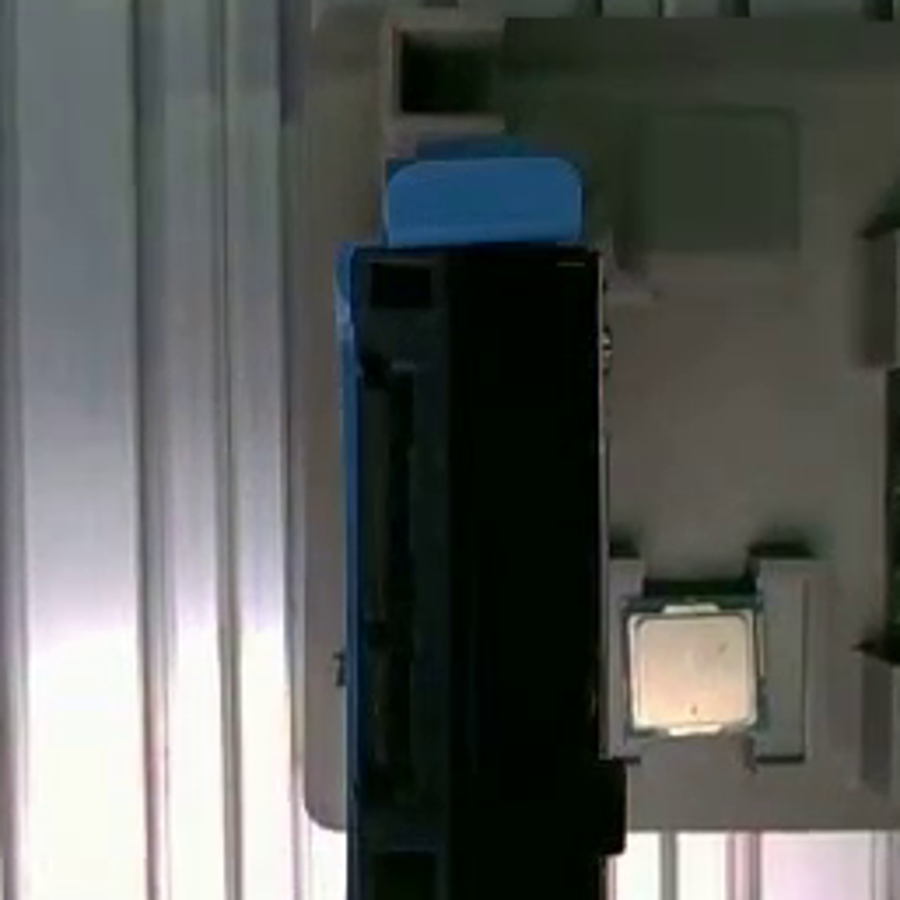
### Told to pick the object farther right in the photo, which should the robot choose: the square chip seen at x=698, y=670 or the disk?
The square chip.

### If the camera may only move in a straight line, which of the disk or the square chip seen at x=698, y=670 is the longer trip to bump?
The square chip.

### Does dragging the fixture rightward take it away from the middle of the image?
Yes.

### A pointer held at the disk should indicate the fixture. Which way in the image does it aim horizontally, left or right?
Right.

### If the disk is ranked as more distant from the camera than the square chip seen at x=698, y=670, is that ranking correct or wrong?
Wrong.

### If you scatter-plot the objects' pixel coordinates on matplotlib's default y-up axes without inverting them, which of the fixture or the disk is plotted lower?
The fixture.

